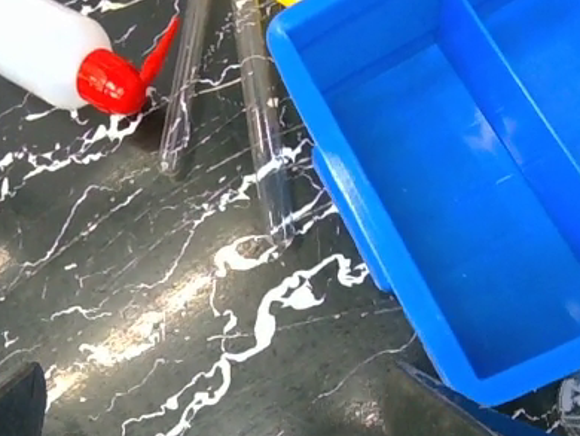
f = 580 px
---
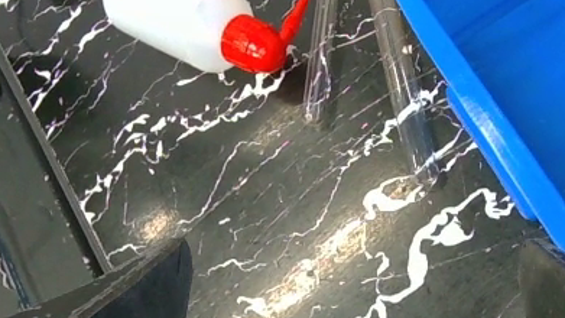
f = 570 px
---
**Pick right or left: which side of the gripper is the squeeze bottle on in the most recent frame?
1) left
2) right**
1

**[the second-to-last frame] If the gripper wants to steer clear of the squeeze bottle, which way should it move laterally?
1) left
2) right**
2

